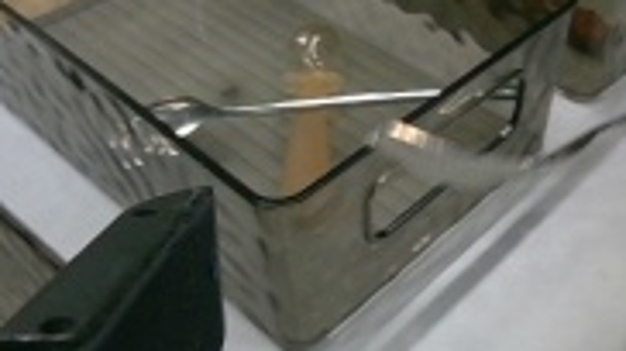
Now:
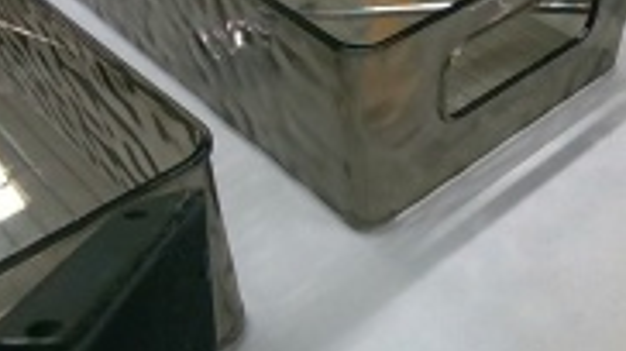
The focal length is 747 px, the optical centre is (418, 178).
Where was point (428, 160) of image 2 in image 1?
[357, 277]
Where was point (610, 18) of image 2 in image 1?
[535, 108]
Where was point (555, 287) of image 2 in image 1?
out of view
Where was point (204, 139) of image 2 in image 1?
hidden
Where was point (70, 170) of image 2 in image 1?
out of view
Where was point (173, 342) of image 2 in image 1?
on the gripper
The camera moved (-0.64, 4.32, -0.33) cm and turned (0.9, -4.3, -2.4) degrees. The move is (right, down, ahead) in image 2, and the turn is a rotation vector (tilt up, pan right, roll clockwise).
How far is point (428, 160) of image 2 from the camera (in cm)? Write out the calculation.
Same point in image 1: (357, 277)
Lens distortion: small
Corrected for the turn = (357, 277) rotated by (-0.9, 4.3, 2.4) degrees = (409, 287)
Parallax in y = 287 - 160 = 127 px
Pixels from centre = 287 - 178 = 109 px
Depth = (focal length * move down - pixels from centre * move ahead) / parallax = (747 * 4.32 - 109 * (-0.33)) / 127 = (3227.04 - (-35.97)) / 127 = 3263.01 / 127 = 25.7 cm
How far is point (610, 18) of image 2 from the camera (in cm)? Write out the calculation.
Same point in image 1: (535, 108)
Lens distortion: small
Corrected for the turn = (535, 108) rotated by (-0.9, 4.3, 2.4) degrees = (596, 125)
Parallax in y = 125 - 18 = 107 px
Pixels from centre = 125 - 178 = -53 px
Depth = (focal length * move down - pixels from centre * move ahead) / parallax = (747 * 4.32 - (-53) * (-0.33)) / 107 = (3227.04 - 17.49) / 107 = 3209.55 / 107 = 30.0 cm
